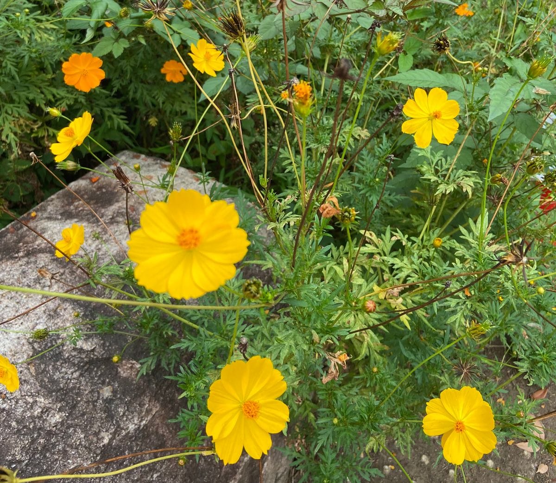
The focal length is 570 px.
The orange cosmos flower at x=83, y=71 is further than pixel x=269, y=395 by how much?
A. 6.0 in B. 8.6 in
B

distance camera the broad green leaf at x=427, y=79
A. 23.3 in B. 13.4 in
A

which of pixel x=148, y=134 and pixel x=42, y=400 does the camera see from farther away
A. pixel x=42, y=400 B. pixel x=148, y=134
B

